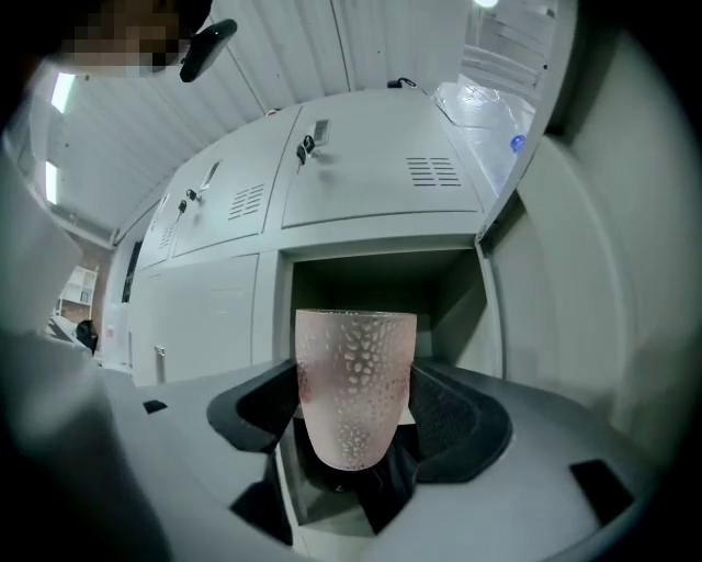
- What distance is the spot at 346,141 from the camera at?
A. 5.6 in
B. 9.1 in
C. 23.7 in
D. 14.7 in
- B
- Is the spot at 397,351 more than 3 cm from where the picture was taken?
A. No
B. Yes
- B
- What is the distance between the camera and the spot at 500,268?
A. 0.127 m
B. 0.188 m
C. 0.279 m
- A
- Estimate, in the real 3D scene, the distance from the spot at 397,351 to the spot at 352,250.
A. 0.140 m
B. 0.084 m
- A
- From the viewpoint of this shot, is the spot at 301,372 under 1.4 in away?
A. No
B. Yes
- A
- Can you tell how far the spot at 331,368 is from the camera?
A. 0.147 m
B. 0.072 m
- B
